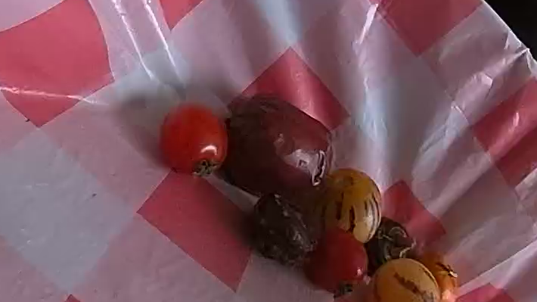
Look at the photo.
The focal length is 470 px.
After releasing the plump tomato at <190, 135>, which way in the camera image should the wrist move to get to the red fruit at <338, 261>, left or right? right
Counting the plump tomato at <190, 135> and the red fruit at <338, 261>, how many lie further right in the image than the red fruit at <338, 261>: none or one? none
